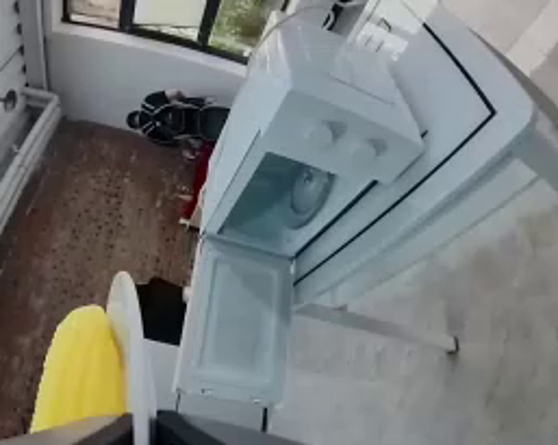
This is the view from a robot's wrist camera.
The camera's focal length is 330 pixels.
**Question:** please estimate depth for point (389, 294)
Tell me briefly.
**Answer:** Around 164 cm.

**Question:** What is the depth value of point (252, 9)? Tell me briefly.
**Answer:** Maybe 314 cm.

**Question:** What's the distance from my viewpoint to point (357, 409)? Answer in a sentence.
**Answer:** I'd say 153 cm.

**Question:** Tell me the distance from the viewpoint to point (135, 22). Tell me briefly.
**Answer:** Around 305 cm.

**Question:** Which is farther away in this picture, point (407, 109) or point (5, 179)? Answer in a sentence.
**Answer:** Point (5, 179) is the more distant one.

